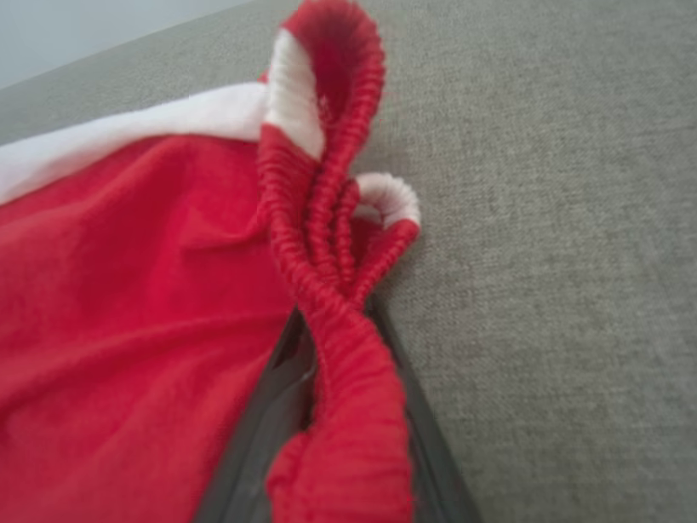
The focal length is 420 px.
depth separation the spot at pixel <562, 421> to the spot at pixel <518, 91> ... 45 mm
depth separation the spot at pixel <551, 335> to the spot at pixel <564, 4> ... 58 mm
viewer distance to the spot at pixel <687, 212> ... 81 mm
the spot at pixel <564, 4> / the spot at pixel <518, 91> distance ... 49 mm
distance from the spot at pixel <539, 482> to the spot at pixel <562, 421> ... 10 mm
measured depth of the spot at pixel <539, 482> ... 64 mm
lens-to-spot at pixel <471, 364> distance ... 76 mm
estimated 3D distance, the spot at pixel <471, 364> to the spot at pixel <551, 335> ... 15 mm
